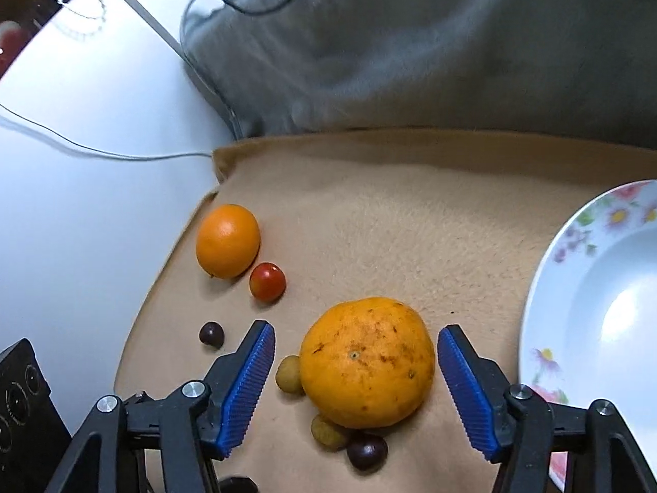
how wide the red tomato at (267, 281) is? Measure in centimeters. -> 3.2 centimeters.
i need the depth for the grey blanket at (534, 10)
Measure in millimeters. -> 106 millimeters.
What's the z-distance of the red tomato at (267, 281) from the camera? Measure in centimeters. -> 25.2 centimeters.
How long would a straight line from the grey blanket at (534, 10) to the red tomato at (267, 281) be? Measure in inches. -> 10.5 inches.
